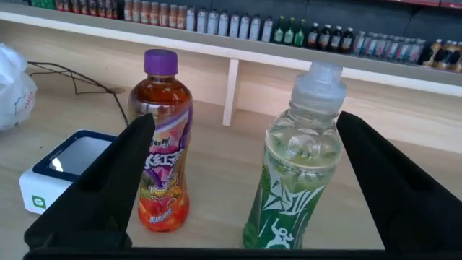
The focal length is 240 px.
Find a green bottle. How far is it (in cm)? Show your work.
Pixel: (293, 180)
Edge pixels: (263, 150), (335, 166)
Size in pixels = √((335 − 263)² + (166 − 150)²) = 74 px
Real size ≈ 5.4 cm
Distance = focal length × real size / size in pixels = 240 × 5.4 / 74 = 17.5 cm
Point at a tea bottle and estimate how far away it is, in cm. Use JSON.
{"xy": [162, 144], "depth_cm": 21.7}
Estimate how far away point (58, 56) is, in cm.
66.5
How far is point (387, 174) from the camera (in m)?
0.085
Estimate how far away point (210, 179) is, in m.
0.383
